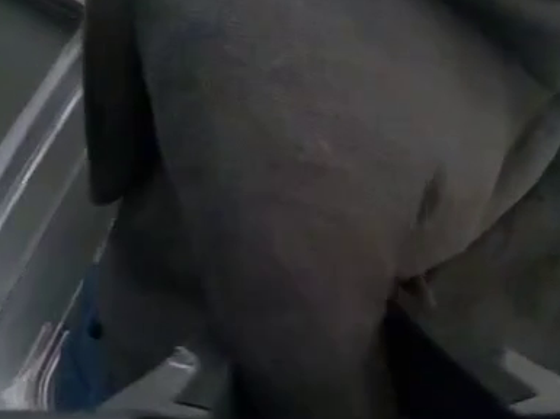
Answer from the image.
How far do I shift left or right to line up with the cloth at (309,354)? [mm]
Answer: left by 7 mm
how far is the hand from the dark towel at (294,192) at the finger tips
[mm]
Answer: about 38 mm
